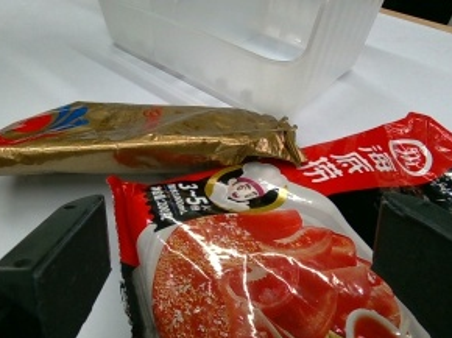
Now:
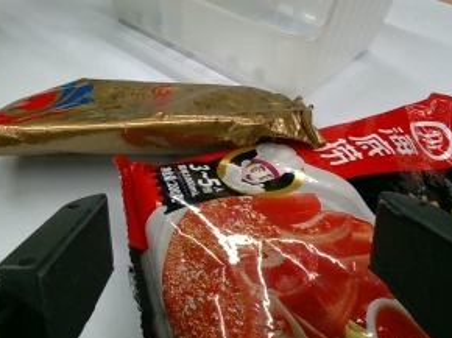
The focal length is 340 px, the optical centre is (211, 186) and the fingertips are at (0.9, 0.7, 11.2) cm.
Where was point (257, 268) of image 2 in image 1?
[242, 282]
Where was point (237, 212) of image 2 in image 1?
[223, 229]
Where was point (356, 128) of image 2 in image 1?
[337, 147]
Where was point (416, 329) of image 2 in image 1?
out of view
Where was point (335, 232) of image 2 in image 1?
[316, 247]
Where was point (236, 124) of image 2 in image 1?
[222, 144]
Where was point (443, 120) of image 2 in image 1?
[420, 138]
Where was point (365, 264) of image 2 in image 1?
[344, 276]
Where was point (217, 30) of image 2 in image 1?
[205, 54]
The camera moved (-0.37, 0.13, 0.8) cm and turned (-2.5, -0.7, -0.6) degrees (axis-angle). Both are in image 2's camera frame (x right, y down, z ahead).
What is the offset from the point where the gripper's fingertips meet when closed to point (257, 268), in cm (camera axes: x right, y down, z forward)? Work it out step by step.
Match in image 1: (242, 282)
Lens distortion: small, but the shift is too small to rely on once the turn is undone
Estimated depth ≈ 11.8 cm
Right of the camera = (x - centre x) × depth / focal length = (257 - 211) × 11.8 / 340 = 1.6 cm
Down from the camera = (y - centre y) × depth / focal length = (268 - 186) × 11.8 / 340 = 2.8 cm
From the fingertips = (right, down, depth) - fingertips = (1.6, 2.8, 11.8) - (0.9, 0.7, 11.2) = (0.7, 2.1, 0.6) cm
Between the fingers? no
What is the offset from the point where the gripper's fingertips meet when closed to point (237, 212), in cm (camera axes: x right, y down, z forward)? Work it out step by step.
Match in image 1: (223, 229)
Lens distortion: small
Without the rotation = (223, 229) rotated by (2.5, 0.7, 0.6) degrees = (227, 214)
Disparity in x = 227 - 237 = -10 px
Pixels from centre = 227 - 211 = 16 px
Depth = (focal length × move right - pixels from centre × move ahead) / disparity = (340 × (-0.37) - 16 × 0.8) / (-10) = (-125.8 - 12.8) / (-10) = -138.6 / (-10) = 13.9 cm
Right of the camera = (x - centre x) × depth / focal length = (237 - 211) × 13.9 / 340 = 1.1 cm
Down from the camera = (y - centre y) × depth / focal length = (212 - 186) × 13.9 / 340 = 1.1 cm
From the fingertips = (right, down, depth) - fingertips = (1.1, 1.1, 13.9) - (0.9, 0.7, 11.2) = (0.2, 0.4, 2.7) cm
Between the fingers? no
